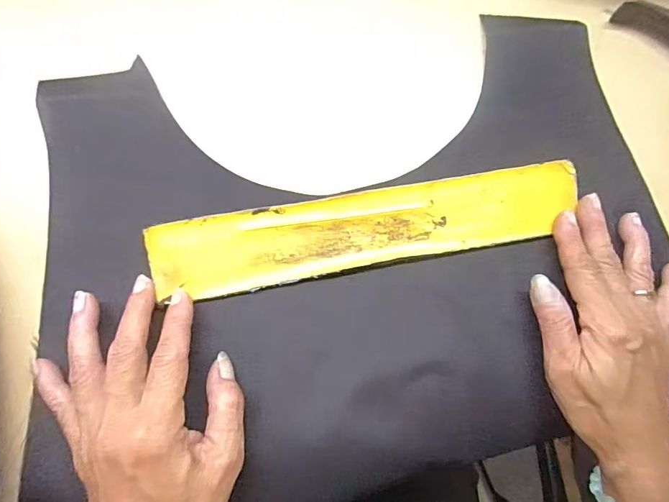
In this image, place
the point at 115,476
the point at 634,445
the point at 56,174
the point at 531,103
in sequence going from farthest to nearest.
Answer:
1. the point at 531,103
2. the point at 56,174
3. the point at 634,445
4. the point at 115,476

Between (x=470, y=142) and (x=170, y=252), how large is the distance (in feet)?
0.664

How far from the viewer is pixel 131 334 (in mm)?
212

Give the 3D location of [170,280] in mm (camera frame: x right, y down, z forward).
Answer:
(-95, 17, 237)

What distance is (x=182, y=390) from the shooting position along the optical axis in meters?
0.206

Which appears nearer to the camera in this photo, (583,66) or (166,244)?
(166,244)

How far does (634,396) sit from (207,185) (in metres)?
0.284

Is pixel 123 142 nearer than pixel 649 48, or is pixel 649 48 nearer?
pixel 123 142

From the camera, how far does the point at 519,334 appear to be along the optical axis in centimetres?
25.4

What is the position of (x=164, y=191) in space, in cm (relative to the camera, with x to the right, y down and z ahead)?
(-11.2, -3.9, 26.8)

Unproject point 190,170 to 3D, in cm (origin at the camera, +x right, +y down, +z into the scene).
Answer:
(-9.6, -5.3, 27.2)

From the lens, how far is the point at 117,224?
0.843 ft

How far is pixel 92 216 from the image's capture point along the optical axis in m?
0.250

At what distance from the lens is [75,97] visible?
0.794 feet

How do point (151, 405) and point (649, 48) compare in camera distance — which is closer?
point (151, 405)

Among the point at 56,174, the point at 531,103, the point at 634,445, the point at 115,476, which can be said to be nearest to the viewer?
the point at 115,476

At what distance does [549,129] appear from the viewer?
27.9 centimetres

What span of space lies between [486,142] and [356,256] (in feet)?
0.394

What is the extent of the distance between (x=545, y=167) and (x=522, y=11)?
112 millimetres

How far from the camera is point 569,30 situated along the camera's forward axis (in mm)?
275

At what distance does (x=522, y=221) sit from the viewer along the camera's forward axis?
0.260 meters

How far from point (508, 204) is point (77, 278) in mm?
269

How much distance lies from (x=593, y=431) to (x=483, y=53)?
24.3cm
